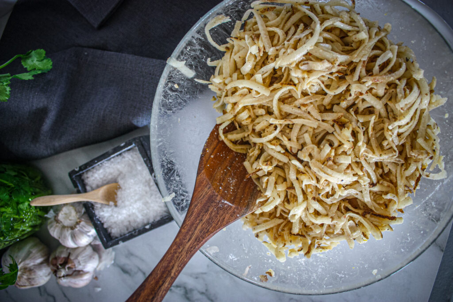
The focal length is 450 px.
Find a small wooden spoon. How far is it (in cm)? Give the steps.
Pixel: (90, 196)
Endpoints: (30, 202), (116, 192)
Size in the image = √((116 - 30)² + (202 - 192)²) = 87 px
Actual size ≈ 8.8 cm
Depth = focal length × actual size / size in the image = 450 × 8.8 / 87 = 45.5 cm
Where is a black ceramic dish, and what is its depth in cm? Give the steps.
Pixel: (90, 207)
Endpoints: (110, 246), (120, 144)
Size in the image = √((120 - 110)² + (246 - 144)²) = 102 px
Actual size ≈ 10.5 cm
Depth = focal length × actual size / size in the image = 450 × 10.5 / 102 = 46.3 cm
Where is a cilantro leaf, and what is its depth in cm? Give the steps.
Pixel: (36, 60)
Endpoints: (22, 58), (51, 63)
Size in the image = √((51 - 22)² + (63 - 58)²) = 29 px
Actual size ≈ 2.9 cm
Depth = focal length × actual size / size in the image = 450 × 2.9 / 29 = 45.0 cm
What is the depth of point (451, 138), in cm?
36.5
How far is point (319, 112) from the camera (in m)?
0.343
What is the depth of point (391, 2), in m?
0.371
